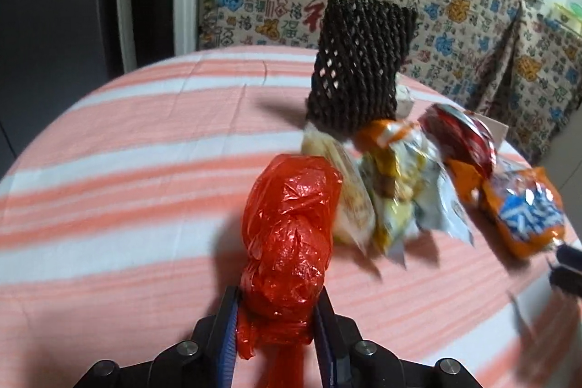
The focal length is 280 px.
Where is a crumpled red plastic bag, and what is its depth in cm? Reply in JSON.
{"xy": [287, 234], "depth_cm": 9.5}
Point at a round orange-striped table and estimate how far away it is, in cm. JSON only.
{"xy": [93, 193], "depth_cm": 15.8}
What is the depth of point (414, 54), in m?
0.63
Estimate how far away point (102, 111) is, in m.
0.22
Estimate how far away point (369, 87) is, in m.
0.19
